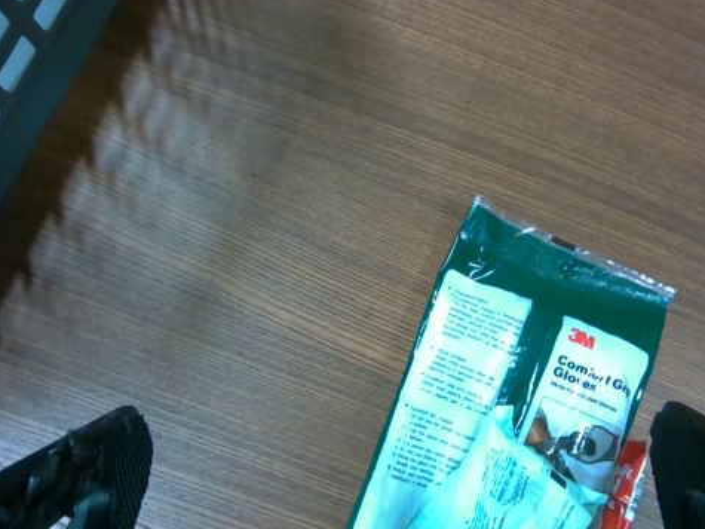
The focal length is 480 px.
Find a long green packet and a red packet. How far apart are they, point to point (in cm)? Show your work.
Long green packet: at (543, 320), depth ≈ 27.1 cm
Red packet: at (619, 508), depth ≈ 24.1 cm
Offset in the image plane ≈ 9.7 cm
Depth offset = 27.1 − 24.1 = 3.0 cm
Straight-line distance = √(offset in the image plane² + depth offset²) = √(9.7² + 3.0²) = 10.2 cm
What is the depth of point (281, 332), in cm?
27.1
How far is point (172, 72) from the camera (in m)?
0.291
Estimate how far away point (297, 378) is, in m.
0.267
